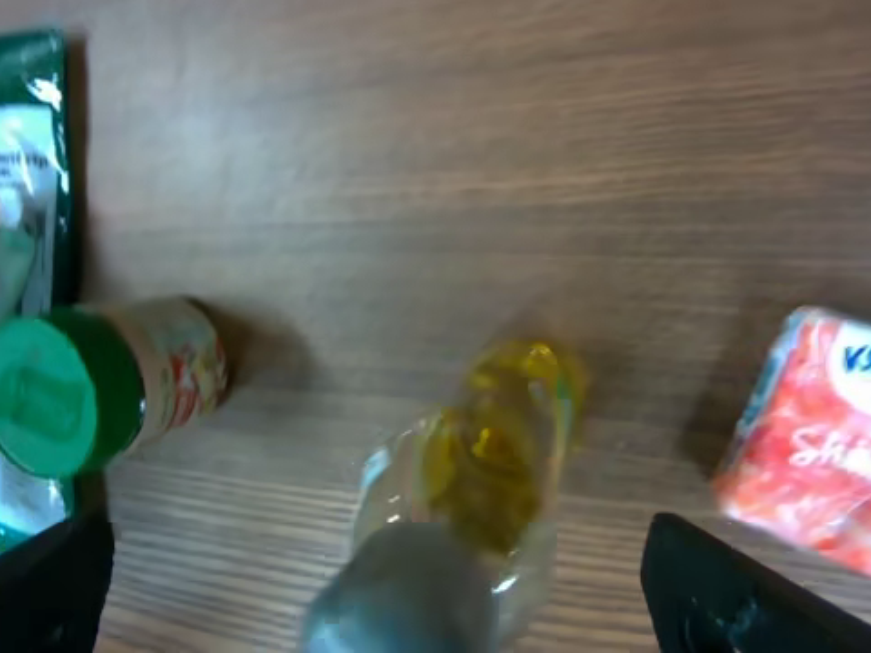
The way the bottle at [98, 374] must go, vertically in the frame, to land at the orange Kleenex tissue pack at [841, 472] is down.
Carrying the orange Kleenex tissue pack at [841, 472] to the bottle at [98, 374] means a horizontal move to the left in the frame.
